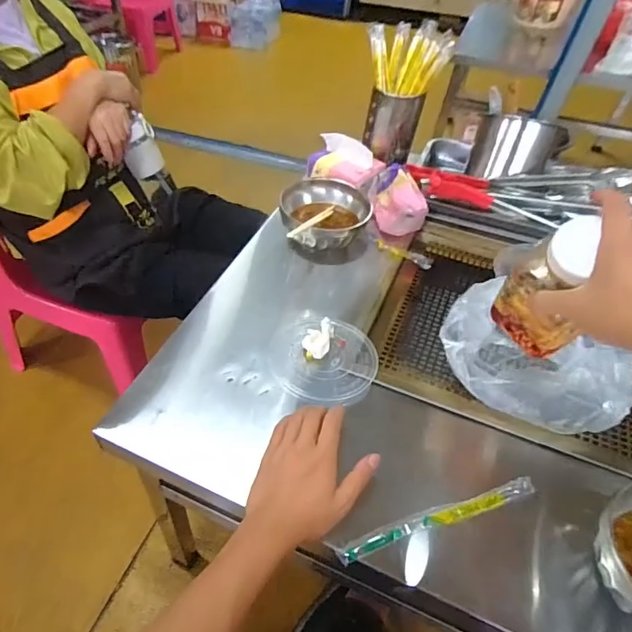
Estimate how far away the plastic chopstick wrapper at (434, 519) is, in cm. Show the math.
Opposite edges: (336, 556), (531, 483)
Physical size ≈ 22.4 cm
Size in pixels = √((531 − 336)² + (556 − 483)²) = 208 px
Focal length ≈ 450 px
Distance from the camera = focal length × physical size / size in pixels = 450 × 22.4 / 208 = 48.5 cm
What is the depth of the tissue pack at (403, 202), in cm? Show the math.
Opposite edges: (400, 167), (400, 237)
Physical size ≈ 12.4 cm
Size in pixels = 237 − 167 = 70 px
Distance from the camera = focal length × physical size / size in pixels = 450 × 12.4 / 70 = 79.7 cm
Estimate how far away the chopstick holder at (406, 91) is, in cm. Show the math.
Opposite edges: (408, 23), (401, 164)
Physical size ≈ 26.1 cm
Size in pixels = √((408 − 401)² + (164 − 23)²) = 141 px
Distance from the camera = focal length × physical size / size in pixels = 450 × 26.1 / 141 = 83.3 cm
